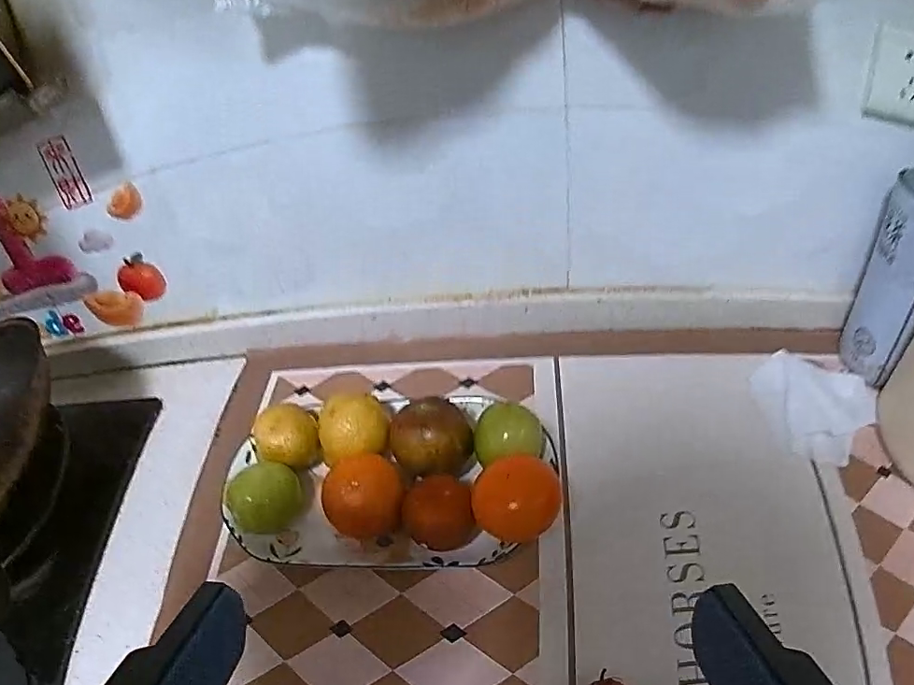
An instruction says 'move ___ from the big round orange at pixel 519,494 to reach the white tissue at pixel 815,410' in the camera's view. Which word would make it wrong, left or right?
Left.
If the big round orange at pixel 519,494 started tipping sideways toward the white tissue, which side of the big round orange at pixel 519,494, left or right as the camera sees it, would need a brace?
Right.
